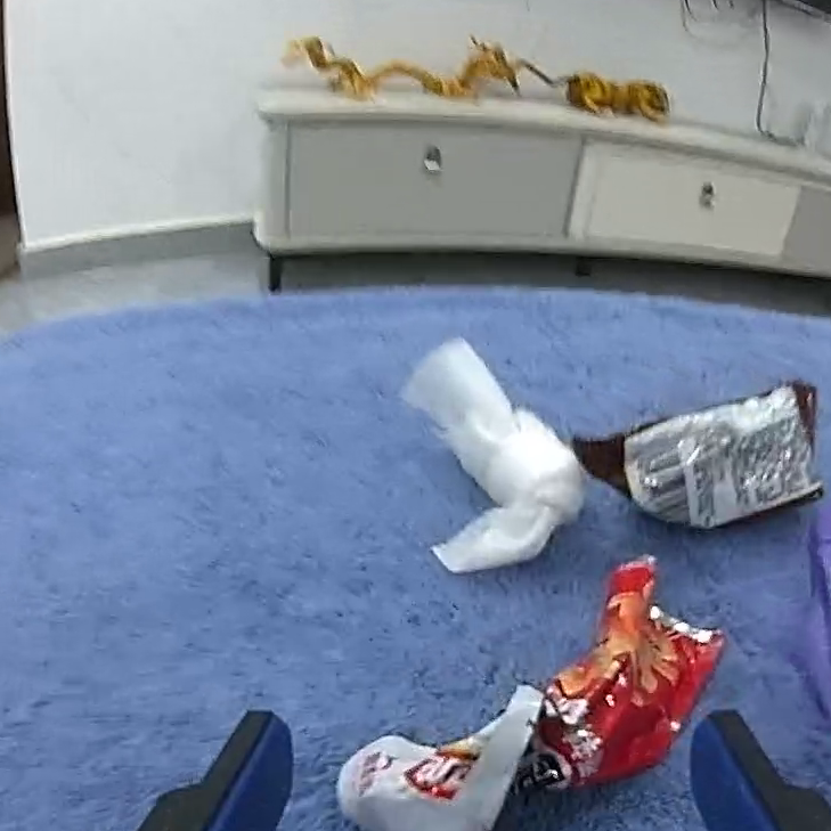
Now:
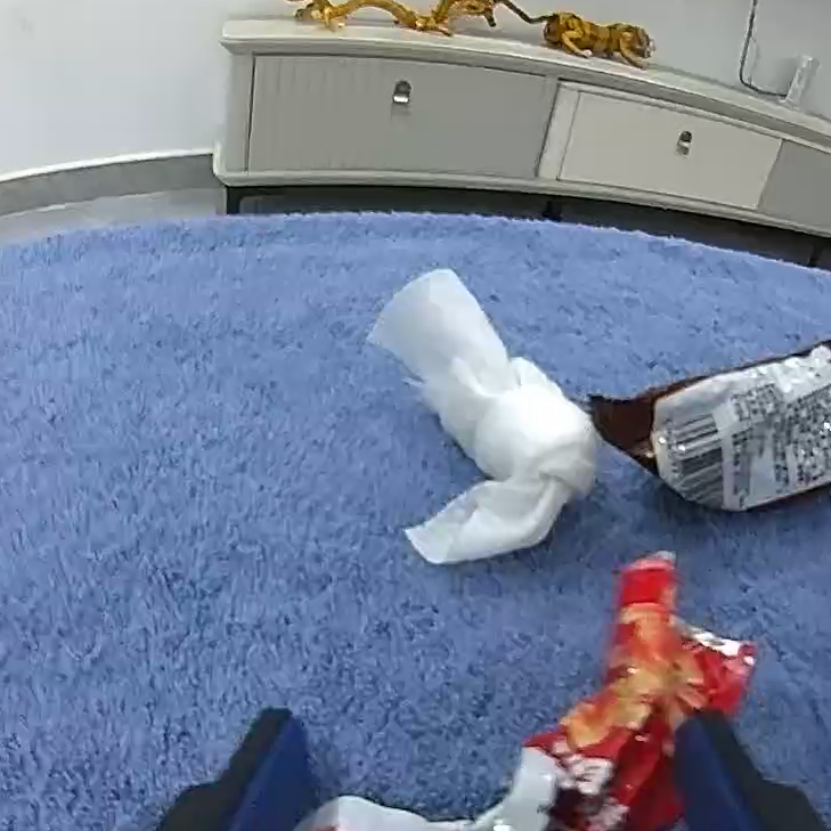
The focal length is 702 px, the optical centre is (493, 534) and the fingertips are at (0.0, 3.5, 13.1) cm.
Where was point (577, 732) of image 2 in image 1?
[567, 683]
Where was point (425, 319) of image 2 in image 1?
[446, 382]
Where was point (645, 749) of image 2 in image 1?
[617, 696]
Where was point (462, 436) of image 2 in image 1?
[476, 473]
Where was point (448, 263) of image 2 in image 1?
[467, 333]
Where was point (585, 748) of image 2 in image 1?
[571, 694]
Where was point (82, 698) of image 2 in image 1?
[179, 670]
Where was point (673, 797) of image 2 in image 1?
[647, 747]
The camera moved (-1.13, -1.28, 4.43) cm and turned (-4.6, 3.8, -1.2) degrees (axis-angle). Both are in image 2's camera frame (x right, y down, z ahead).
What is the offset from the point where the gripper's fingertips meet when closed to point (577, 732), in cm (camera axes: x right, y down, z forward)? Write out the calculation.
Same point in image 1: (567, 683)
Lens distortion: small
Corrected for the turn = (567, 683) rotated by (4.6, -3.8, 1.2) degrees = (517, 625)
Disparity in y = 625 - 732 = -107 px
Pixels from centre = 625 - 534 = 91 px
Depth = (focal length · move down - pixels from centre · move ahead) / disparity = (702 · (-1.28) - 91 · 4.43) / (-107) = (-898.56 - 403.13) / (-107) = -1301.69 / (-107) = 12.2 cm
Right of the camera = (x - centre x) · depth / focal length = (577 - 493) · 12.2 / 702 = 1.5 cm
Down from the camera = (y - centre y) · depth / focal length = (732 - 534) · 12.2 / 702 = 3.4 cm
Offset = (right, down, depth) - fingertips = (1.5, 3.4, 12.2) - (0.0, 3.5, 13.1) = (1.5, -0.1, -0.9) cm
Between the fingers? yes
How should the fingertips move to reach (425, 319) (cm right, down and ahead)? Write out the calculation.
Same point in image 1: (446, 382)
Lens distortion: too large to triangulate
Depth by eye ≈ 17.1 cm
Right of the camera ≈ -1.7 cm
Down from the camera ≈ -5.4 cm
Offset = (right, down, depth) - fingertips = (-1.7, -5.4, 17.1) - (0.0, 3.5, 13.1) = (-1.7, -8.9, 4.0) cm
Between the fingers? no
